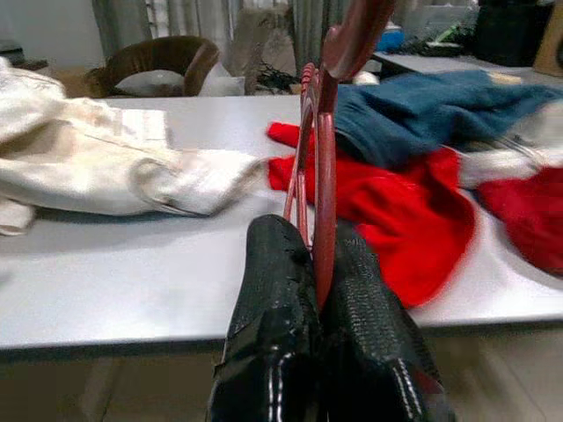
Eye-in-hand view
Operator: The surface at 244,298 and the surface at 531,132: which is further from the camera?
Robot: It would be the surface at 531,132.
Operator: The surface at 505,204 — depth? Round it.
Robot: It's 14 inches away.
Operator: How far apart are the surface at 160,131 and the surface at 552,103 in real space, point to point? Round it.
Robot: Around 21 inches.
Operator: Could you estimate how far the surface at 552,103 is from the camera? Round it.
Robot: Around 17 inches.
Operator: ok so the surface at 160,131 and the surface at 234,200, which one is further away from the camera in this shot
Robot: Probably the surface at 160,131.
Operator: If I'm looking through this camera, how far away is the surface at 390,151? Round it.
Robot: Around 14 inches.
